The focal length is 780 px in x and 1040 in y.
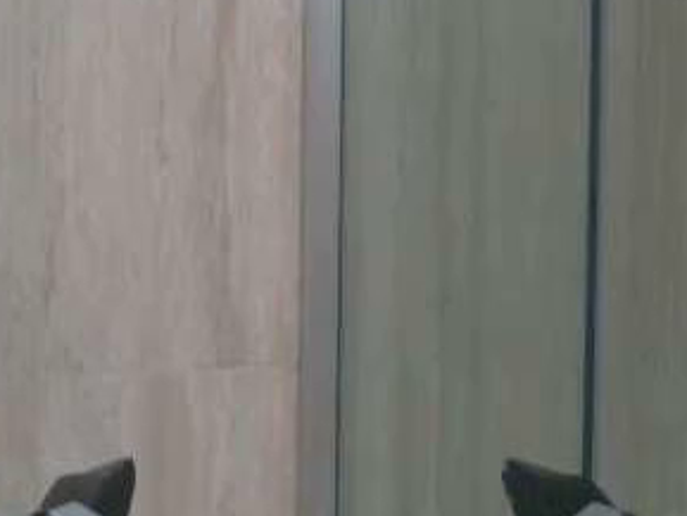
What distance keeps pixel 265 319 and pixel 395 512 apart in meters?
0.189

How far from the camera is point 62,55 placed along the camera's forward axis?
2.274 feet

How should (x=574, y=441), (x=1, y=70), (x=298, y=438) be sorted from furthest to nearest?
(x=298, y=438) → (x=1, y=70) → (x=574, y=441)

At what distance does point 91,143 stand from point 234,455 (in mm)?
267

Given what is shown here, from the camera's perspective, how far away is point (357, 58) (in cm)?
76.0

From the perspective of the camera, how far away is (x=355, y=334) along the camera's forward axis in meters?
0.786

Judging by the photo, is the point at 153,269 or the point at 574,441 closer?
the point at 574,441

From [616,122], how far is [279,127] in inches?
15.59

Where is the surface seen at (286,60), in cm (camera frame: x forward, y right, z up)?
(77.6, -5.9, 14.9)

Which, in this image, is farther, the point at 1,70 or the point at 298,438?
the point at 298,438

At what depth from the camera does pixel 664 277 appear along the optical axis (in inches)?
16.95

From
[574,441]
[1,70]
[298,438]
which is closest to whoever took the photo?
[574,441]

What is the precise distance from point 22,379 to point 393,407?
13.92 inches

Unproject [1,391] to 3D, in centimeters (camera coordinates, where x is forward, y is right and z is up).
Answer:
(68.4, -31.2, -9.1)

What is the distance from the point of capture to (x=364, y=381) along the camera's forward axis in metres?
0.789

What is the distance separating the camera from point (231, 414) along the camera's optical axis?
0.769 meters

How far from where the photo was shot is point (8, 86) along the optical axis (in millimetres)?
676

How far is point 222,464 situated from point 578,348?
0.412 metres

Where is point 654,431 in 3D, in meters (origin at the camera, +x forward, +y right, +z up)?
(0.436, 0.167, -0.070)

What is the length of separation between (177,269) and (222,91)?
138 mm

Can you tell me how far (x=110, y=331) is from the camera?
719 millimetres

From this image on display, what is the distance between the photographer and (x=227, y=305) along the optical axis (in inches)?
30.01

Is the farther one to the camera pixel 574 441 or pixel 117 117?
pixel 117 117
